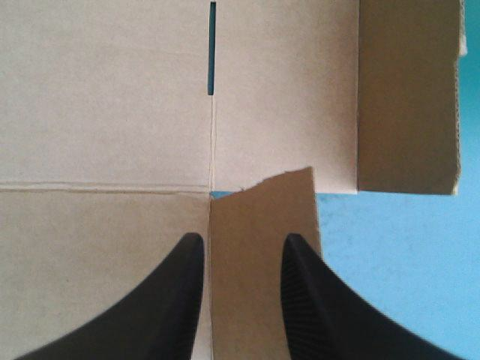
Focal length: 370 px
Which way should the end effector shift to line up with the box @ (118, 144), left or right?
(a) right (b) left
(b)
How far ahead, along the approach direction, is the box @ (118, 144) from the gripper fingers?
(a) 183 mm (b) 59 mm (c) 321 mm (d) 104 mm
(d)
